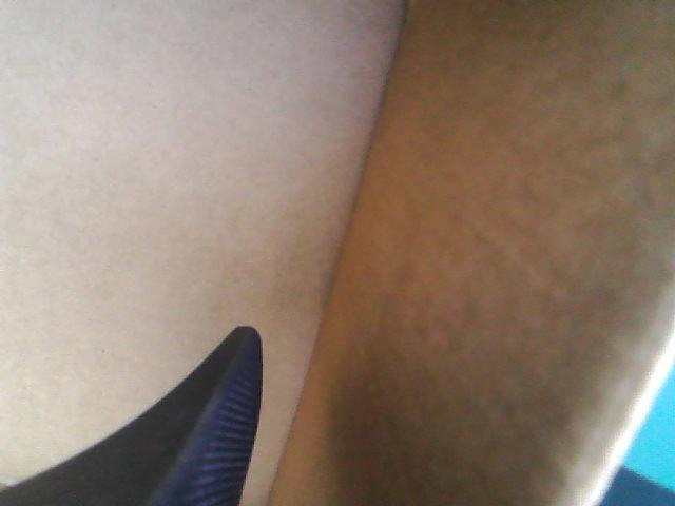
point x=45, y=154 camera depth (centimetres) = 14.1
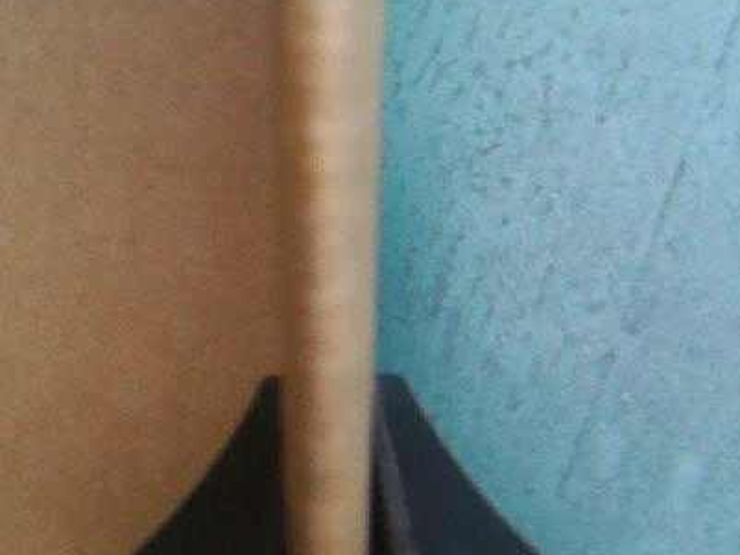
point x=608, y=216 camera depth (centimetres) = 26.1
